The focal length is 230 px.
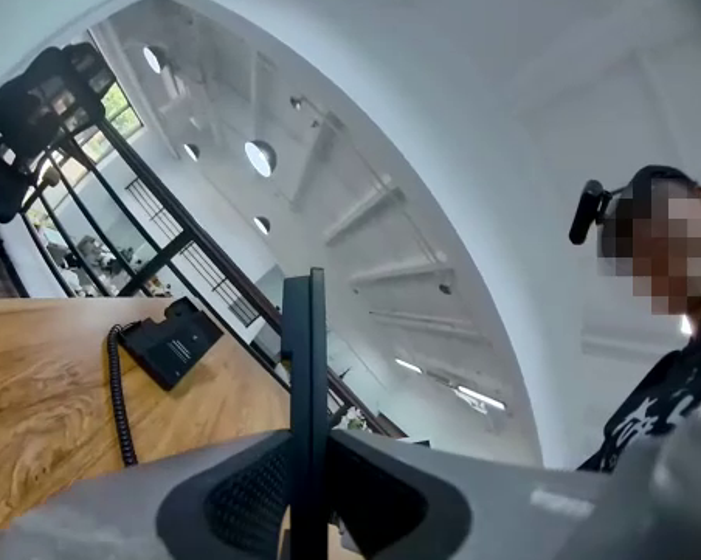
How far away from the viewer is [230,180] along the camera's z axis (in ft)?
15.77

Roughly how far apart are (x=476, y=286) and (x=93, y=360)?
179.3cm

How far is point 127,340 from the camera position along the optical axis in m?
0.23

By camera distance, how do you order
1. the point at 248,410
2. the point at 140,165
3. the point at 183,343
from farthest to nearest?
the point at 140,165
the point at 248,410
the point at 183,343

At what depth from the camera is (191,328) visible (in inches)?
13.92

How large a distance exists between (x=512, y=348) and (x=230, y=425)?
6.274 feet

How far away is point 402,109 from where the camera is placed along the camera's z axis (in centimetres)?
135.9

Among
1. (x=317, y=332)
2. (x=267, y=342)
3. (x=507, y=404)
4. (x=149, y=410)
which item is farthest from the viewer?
(x=267, y=342)

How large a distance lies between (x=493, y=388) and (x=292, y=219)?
17.751 ft

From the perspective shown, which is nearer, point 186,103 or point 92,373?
point 92,373

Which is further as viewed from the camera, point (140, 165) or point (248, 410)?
point (140, 165)

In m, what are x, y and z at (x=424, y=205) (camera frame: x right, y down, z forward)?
(0.458, -0.459, 1.453)

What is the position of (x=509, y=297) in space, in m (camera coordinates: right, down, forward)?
(1.132, 0.094, 1.577)

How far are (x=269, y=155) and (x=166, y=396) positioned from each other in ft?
9.09

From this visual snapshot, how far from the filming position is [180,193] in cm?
448.1

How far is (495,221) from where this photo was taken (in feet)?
5.17

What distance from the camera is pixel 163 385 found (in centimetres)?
24.8

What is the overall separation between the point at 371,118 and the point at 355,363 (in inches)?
228.99

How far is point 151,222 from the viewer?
427.6 cm

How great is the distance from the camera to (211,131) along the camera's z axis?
426.8 cm

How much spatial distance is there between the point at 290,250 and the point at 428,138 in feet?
14.86

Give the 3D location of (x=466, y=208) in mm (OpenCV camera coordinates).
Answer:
(735, -455, 1463)

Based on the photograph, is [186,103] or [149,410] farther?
[186,103]
